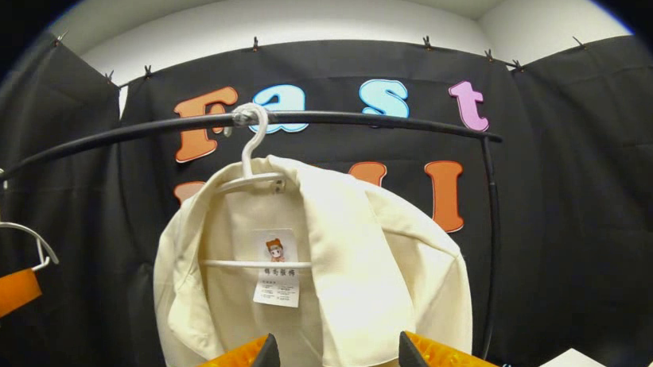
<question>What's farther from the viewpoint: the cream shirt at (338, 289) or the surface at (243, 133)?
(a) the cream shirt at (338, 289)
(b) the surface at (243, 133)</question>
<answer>(b) the surface at (243, 133)</answer>
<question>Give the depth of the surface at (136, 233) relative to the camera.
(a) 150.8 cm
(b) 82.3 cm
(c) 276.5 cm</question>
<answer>(b) 82.3 cm</answer>
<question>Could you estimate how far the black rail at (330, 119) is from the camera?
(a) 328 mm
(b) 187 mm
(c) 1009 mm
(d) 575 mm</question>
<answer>(a) 328 mm</answer>
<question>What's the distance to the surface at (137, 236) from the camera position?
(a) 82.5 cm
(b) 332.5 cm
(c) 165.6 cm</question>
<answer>(a) 82.5 cm</answer>
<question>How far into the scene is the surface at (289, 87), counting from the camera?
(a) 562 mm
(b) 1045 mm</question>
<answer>(b) 1045 mm</answer>
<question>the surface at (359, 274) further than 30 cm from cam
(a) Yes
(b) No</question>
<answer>(b) No</answer>
